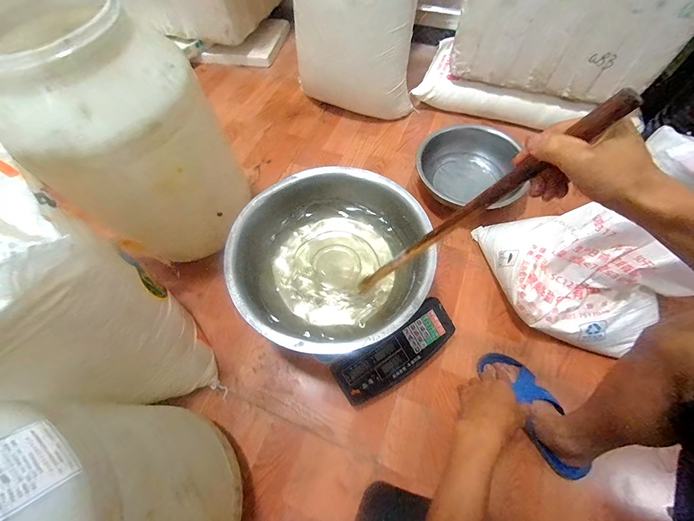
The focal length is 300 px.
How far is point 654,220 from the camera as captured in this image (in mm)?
286

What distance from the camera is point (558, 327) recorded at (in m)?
0.727

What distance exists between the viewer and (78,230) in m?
0.554

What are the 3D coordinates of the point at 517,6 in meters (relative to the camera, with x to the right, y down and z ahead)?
(0.495, -0.741, 0.874)

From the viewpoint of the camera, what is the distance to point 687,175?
52.6 centimetres

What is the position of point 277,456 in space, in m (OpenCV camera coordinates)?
(-0.163, 0.463, 0.708)

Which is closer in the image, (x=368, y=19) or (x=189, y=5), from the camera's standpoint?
(x=368, y=19)

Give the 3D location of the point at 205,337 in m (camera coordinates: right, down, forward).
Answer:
(-0.395, 0.216, 0.838)

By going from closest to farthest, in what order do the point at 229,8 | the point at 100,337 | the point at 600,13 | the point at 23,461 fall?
the point at 23,461
the point at 100,337
the point at 600,13
the point at 229,8

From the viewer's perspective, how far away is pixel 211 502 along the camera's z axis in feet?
1.671

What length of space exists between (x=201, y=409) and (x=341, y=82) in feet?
3.820

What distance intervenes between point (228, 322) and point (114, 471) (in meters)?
0.511

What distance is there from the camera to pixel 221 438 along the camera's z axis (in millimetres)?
638

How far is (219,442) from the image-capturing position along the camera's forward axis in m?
0.614

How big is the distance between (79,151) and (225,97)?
927 millimetres

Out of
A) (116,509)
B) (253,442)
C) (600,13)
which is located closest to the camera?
(116,509)

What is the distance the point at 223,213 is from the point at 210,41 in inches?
43.28

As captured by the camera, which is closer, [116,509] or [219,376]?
[116,509]

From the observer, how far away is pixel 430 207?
102.5cm

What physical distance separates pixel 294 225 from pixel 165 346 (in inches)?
16.59

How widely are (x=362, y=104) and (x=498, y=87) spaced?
0.494 m

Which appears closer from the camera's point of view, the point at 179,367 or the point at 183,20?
the point at 179,367

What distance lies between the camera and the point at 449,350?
78.0cm
